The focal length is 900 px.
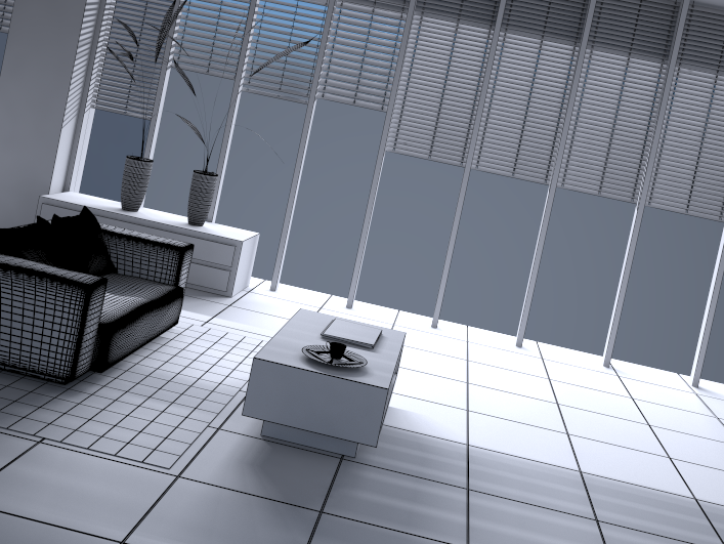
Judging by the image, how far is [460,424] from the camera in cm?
525

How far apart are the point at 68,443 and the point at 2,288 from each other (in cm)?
93

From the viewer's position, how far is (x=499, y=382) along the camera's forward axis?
6297mm

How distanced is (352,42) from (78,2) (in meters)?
2.27

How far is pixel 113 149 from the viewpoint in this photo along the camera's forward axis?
18771 mm

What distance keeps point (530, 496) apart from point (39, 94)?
5.20 m

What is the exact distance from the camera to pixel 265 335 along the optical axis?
6.25m

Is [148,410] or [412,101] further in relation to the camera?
[412,101]

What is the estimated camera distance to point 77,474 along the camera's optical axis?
3.69 metres

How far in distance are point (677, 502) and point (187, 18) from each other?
5321 mm

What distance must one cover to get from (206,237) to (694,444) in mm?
3787

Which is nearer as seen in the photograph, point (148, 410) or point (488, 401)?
point (148, 410)

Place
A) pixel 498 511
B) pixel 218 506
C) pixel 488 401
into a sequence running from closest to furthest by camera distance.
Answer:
pixel 218 506, pixel 498 511, pixel 488 401

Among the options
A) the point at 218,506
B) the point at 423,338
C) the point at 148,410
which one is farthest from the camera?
the point at 423,338

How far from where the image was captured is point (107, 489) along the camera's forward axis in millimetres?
3623

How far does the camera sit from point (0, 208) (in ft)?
24.8

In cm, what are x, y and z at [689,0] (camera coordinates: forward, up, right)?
(693, 215, 262)

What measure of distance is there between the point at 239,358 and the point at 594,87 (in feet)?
12.2

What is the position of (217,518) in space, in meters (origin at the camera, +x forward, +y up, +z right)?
(3.57, -0.92, -0.54)

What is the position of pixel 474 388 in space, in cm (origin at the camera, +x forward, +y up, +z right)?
(602, -75, 74)

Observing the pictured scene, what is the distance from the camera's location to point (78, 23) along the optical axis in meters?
7.26

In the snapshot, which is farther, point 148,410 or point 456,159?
point 456,159

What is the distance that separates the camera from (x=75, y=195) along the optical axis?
759 cm
